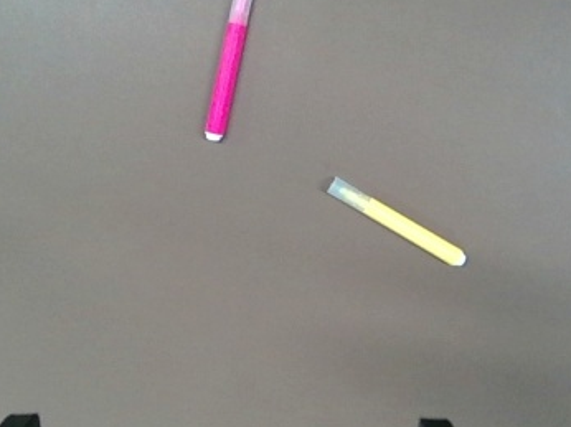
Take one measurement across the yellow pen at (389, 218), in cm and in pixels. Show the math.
Actual span ≈ 13.5 cm
Opposite edges: (330, 183), (464, 262)
Apparent span = √((464 − 330)² + (262 − 183)²) = 156 px
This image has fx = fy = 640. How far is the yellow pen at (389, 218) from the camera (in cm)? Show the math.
Distance = focal length × actual span / apparent span = 640 × 13.5 / 156 = 55.4 cm
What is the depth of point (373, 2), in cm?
52.3
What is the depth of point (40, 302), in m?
0.58
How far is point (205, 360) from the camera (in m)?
0.58
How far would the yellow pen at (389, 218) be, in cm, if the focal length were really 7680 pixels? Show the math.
Distance = focal length × actual span / apparent span = 7680 × 13.5 / 156 = 664.6 cm
